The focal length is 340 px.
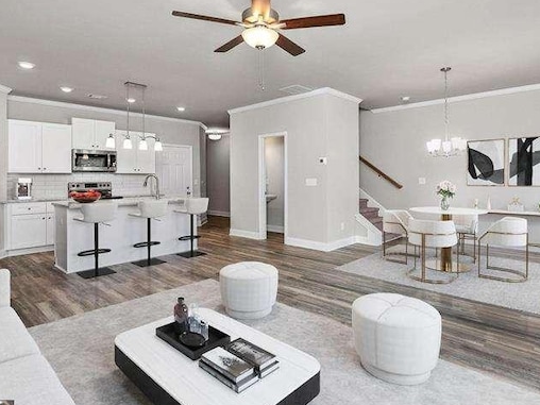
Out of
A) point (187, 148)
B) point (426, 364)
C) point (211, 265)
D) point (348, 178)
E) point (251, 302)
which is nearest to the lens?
point (426, 364)

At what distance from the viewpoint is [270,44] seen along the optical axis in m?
2.72

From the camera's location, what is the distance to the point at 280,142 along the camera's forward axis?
8.42 meters

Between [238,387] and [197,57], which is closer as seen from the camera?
[238,387]

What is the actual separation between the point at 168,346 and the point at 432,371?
1.71 metres

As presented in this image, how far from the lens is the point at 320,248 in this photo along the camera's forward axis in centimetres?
614

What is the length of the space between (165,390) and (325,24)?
8.39 feet

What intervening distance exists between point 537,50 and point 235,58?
12.4 feet

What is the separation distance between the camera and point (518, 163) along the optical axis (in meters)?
5.80

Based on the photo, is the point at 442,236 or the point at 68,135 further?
the point at 68,135

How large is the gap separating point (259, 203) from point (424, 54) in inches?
164

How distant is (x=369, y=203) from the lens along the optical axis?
788cm

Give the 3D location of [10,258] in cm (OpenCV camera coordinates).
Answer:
(-425, 92, 588)

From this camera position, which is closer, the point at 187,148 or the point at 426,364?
the point at 426,364

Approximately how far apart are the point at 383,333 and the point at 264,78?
4.31 m

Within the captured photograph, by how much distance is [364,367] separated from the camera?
2.32 m

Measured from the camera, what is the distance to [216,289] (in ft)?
13.4

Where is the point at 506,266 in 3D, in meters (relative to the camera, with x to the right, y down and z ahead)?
(3.39, 0.91, 4.74)

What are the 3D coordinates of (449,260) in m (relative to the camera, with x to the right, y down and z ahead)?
(2.48, 0.81, 4.63)

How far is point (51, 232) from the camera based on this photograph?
644 centimetres

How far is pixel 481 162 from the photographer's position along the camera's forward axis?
6198 millimetres

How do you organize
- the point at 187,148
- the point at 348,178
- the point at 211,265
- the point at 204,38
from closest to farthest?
the point at 204,38, the point at 211,265, the point at 348,178, the point at 187,148

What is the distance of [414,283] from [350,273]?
32.9 inches
